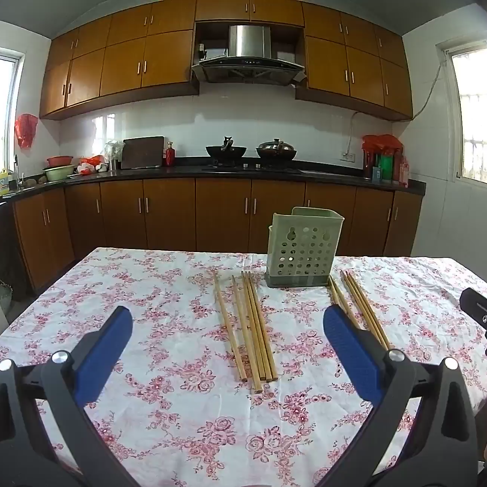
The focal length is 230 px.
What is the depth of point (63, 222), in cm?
149.3
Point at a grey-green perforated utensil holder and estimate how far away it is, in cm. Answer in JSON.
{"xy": [304, 237], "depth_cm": 38.1}
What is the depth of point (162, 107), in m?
1.753
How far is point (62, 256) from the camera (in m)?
1.495
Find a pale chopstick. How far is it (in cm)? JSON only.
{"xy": [225, 315], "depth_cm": 33.4}
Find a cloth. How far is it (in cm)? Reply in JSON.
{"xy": [175, 413], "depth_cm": 17.9}
